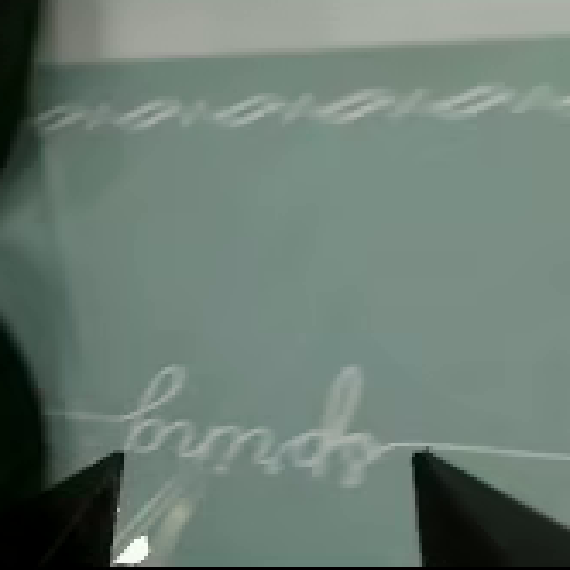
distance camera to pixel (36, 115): 29 cm
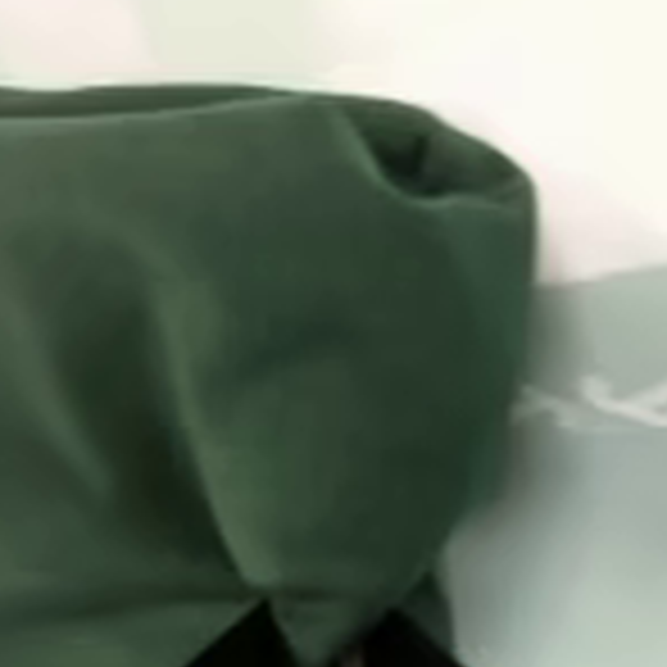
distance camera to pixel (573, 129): 16 cm
